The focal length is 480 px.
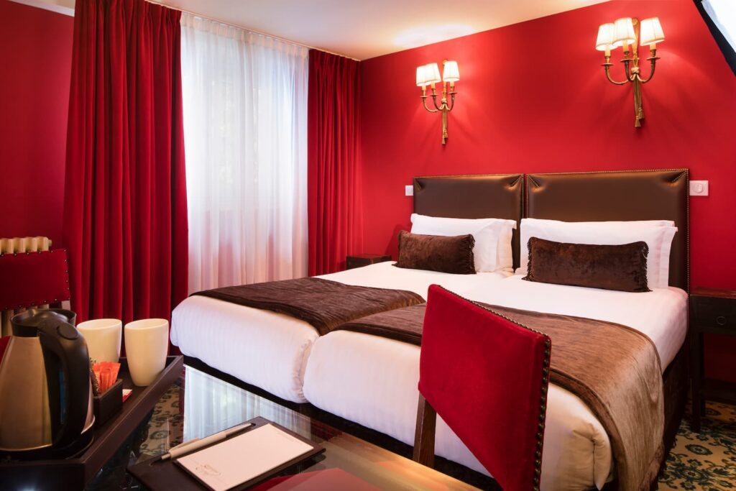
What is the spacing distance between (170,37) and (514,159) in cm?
283

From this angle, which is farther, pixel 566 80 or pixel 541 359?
pixel 566 80

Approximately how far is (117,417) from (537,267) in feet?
8.70

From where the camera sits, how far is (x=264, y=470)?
0.88 metres

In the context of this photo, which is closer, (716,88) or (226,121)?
(716,88)

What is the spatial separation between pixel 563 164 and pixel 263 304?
2521 mm

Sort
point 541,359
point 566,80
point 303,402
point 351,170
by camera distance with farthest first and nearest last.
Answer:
1. point 351,170
2. point 566,80
3. point 303,402
4. point 541,359

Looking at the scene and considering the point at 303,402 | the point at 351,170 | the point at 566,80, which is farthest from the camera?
the point at 351,170

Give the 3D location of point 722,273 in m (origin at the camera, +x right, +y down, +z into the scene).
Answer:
(2.26, 0.18, 3.06)

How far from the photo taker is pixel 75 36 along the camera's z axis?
3.08 metres

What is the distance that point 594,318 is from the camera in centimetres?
221

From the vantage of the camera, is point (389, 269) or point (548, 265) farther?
point (389, 269)

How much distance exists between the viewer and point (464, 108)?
13.8ft

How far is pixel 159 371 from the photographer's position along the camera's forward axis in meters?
1.33

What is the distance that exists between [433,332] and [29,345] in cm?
82

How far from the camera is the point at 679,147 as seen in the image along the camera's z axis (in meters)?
3.16

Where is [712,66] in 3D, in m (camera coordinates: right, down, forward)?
(2.15, -1.12, 2.99)

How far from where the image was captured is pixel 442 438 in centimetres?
159

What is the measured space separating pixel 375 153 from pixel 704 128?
2799 mm

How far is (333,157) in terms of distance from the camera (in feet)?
15.7

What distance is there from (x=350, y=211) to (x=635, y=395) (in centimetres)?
369

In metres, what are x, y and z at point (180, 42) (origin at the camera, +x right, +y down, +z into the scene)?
(-1.43, -1.55, 3.66)

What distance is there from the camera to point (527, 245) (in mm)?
3436
